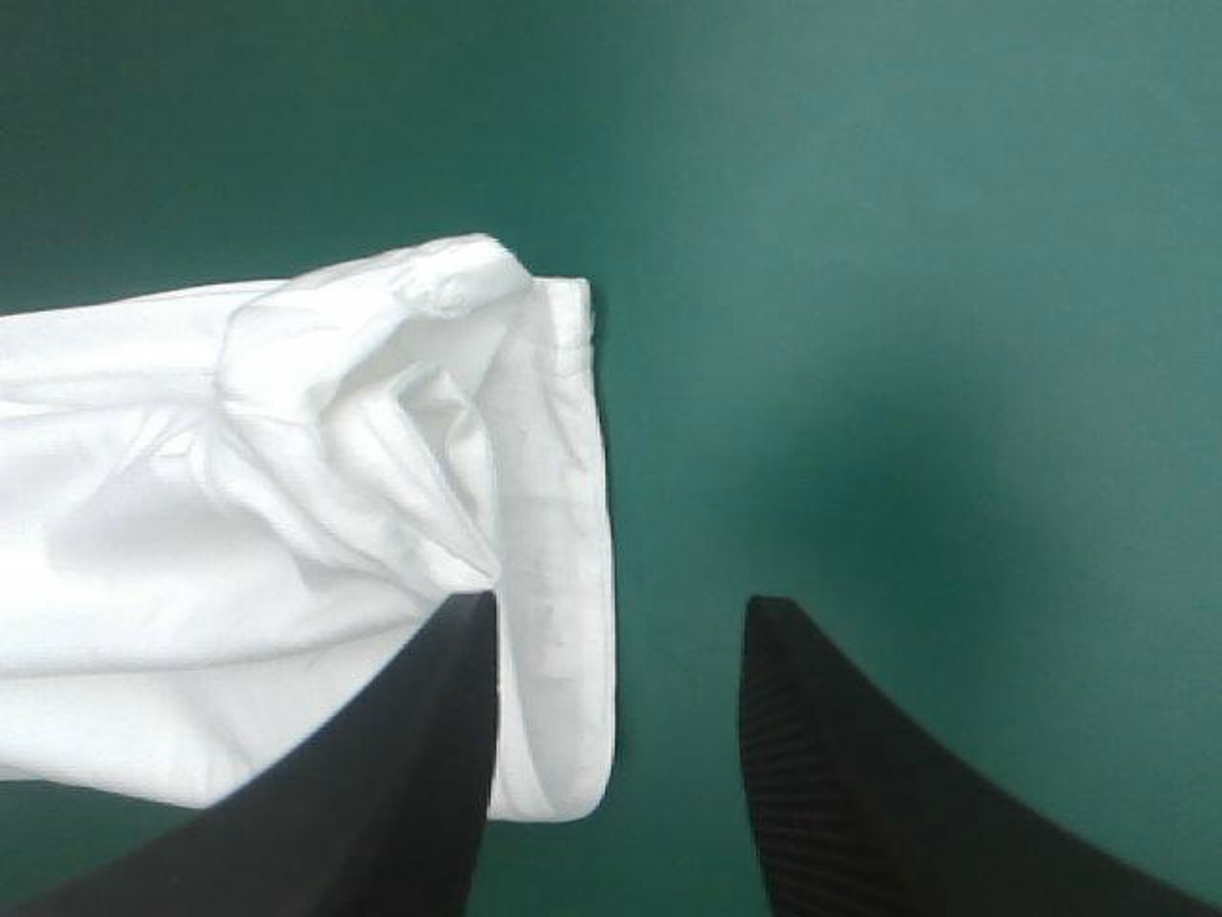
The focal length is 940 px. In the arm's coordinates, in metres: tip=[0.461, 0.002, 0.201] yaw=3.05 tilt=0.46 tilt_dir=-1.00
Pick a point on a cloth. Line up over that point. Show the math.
Cloth: at (163, 539)
Spot straight below the gripper: (748, 547)
Offset right in the picture ≈ -0.159 m
Offset up in the picture ≈ -0.005 m
Picture right, in the arm's axes = (cos(yaw), sin(yaw)) = (cos(3.05), sin(3.05)) = (-0.996, 0.091)
Picture up, in the arm's axes = (-sin(yaw), cos(yaw)) = (-0.091, -0.996)
Move = offset right * picture right + offset up * picture up = -0.159 * (-0.996, 0.091) + (-0.005) * (-0.091, -0.996) = (0.159, -0.009) m
Goal = tip + move = (0.461, 0.002) + (0.159, -0.009) = (0.620, -0.007) m
Length of the move = sqrt(0.159^2 + (-0.009)^2) = 0.159 m
Lined up already (within 0.02 m)? 0.159 >= 0.02, so no
